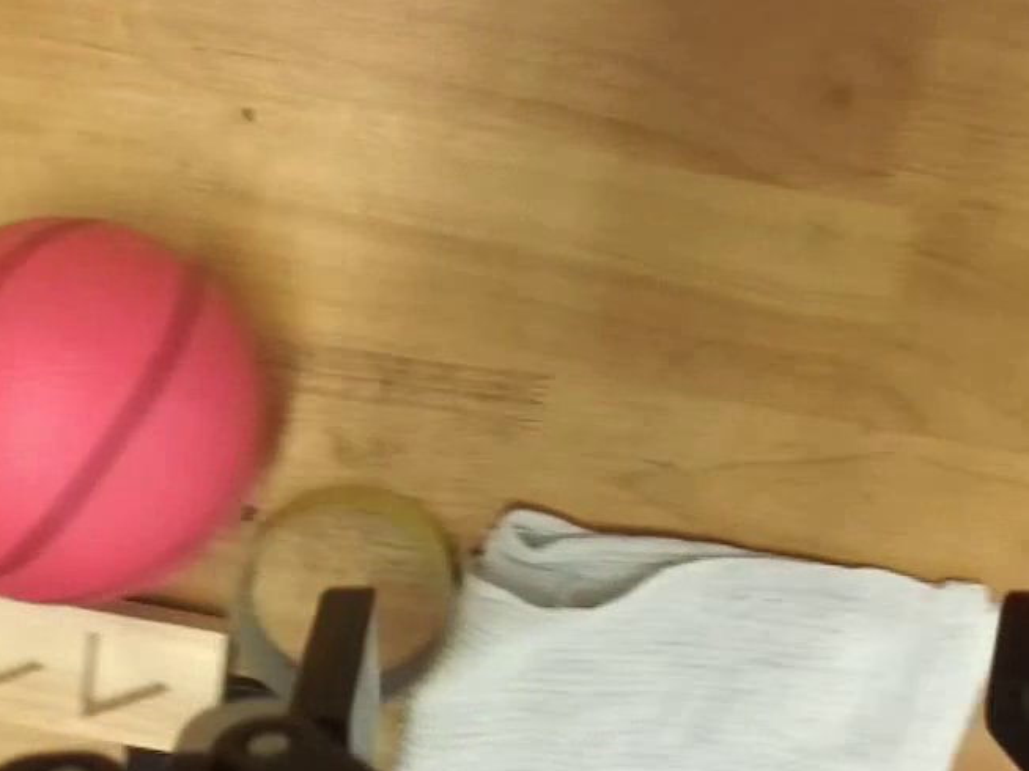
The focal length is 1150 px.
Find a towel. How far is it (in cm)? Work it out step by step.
Location: (719, 716)
Edges: (420, 677), (951, 767)
Apparent span = sqrt((951 - 420)**2 + (767 - 677)**2) = 539 px
Real span ~ 21.3 cm
Depth = focal length * real span / apparent span = 1150 * 21.3 / 539 = 45.4 cm
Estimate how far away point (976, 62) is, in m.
0.38
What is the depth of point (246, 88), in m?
0.39
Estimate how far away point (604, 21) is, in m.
0.38
